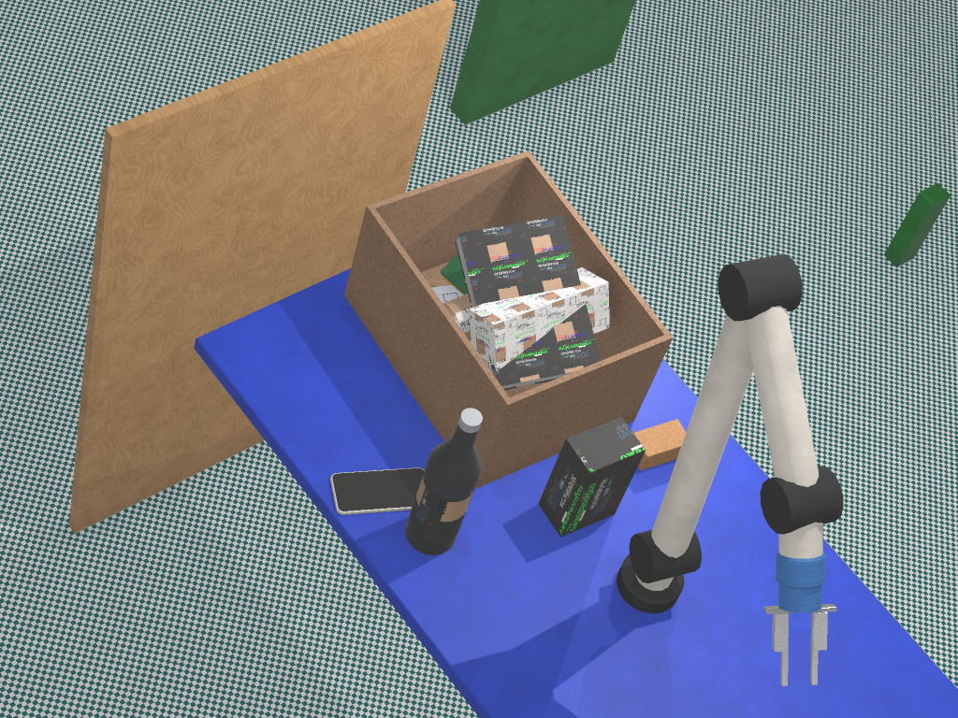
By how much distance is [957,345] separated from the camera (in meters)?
4.714

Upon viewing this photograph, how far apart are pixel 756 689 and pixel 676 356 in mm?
1630

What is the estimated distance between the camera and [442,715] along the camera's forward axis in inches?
152.39

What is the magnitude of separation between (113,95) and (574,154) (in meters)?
1.079

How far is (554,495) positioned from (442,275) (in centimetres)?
41.2

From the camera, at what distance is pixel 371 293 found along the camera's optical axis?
315.3 centimetres

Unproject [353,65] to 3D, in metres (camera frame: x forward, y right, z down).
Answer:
(3.327, -0.205, -0.478)

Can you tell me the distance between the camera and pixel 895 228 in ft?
16.075

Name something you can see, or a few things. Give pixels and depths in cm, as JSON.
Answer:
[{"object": "bottle", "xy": [445, 489], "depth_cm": 284.9}, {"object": "phone", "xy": [375, 490], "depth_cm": 302.3}]

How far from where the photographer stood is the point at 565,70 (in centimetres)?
491.5

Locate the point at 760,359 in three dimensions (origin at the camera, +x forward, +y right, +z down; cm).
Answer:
(256.8, 35.3, 0.1)

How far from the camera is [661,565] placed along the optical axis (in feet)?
9.560

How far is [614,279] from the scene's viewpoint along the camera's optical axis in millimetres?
3105

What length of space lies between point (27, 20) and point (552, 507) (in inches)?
89.37

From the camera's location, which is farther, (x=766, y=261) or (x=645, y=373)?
(x=645, y=373)

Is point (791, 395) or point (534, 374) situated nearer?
point (791, 395)

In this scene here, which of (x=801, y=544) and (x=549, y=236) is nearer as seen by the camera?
(x=801, y=544)

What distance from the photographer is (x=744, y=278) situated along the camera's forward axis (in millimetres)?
2527
